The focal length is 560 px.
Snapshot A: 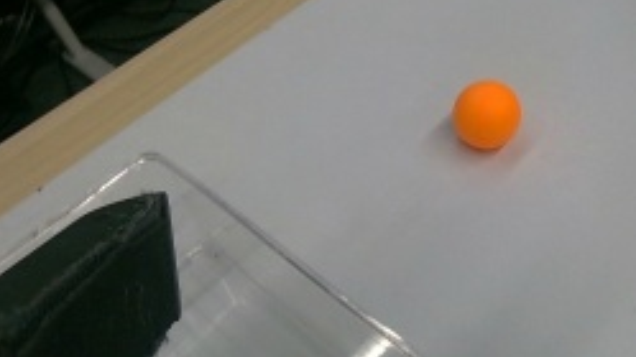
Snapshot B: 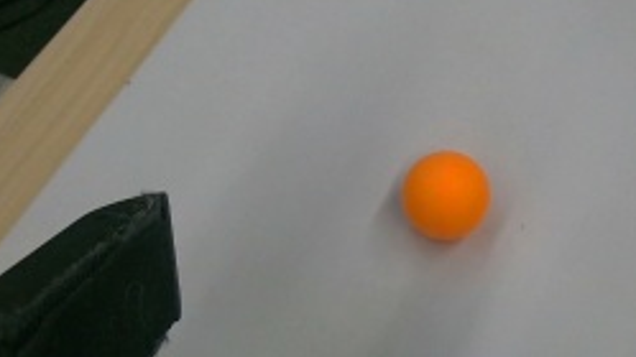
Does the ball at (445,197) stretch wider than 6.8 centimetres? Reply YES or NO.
NO
